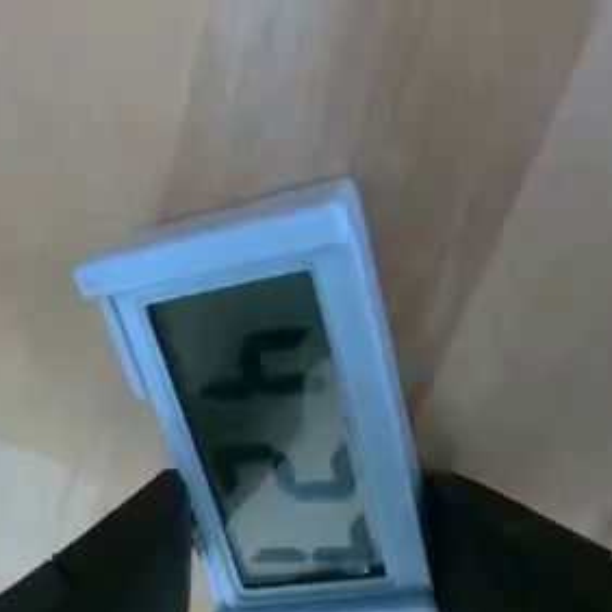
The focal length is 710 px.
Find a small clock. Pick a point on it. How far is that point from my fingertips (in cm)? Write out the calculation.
Where the fingertips would meet: pixel (325, 503), depth ≈ 10.9 cm
Small clock: pixel (239, 294), depth ≈ 8.5 cm
Ahead = object depth − fingertip depth = 8.5 − 10.9 = -2.4 cm
Right of the fingertips ≈ -1.3 cm
Down from the fingertips ≈ -2.9 cm
Straight-line distance = √(ahead² + right² + down²) = √((-2.4)² + (-1.3)² + (-2.9)²) = 4.0 cm
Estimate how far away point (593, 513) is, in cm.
10.0
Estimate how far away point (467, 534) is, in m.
0.09
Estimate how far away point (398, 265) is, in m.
0.09
